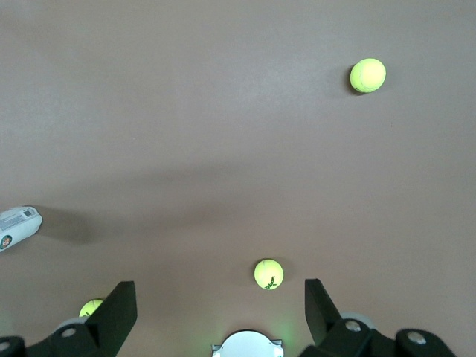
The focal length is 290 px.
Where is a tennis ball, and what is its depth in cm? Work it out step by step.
Location: (367, 74)
Edge pixels: (356, 63), (379, 87)
Apparent size = sqrt((379 - 356)^2 + (87 - 63)^2) = 33 px
Physical size ≈ 6.7 cm
Depth = focal length * physical size / apparent size = 290 * 6.7 / 33 = 58.9 cm
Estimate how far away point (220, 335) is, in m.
0.76
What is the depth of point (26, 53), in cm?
61.3
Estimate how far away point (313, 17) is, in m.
0.59
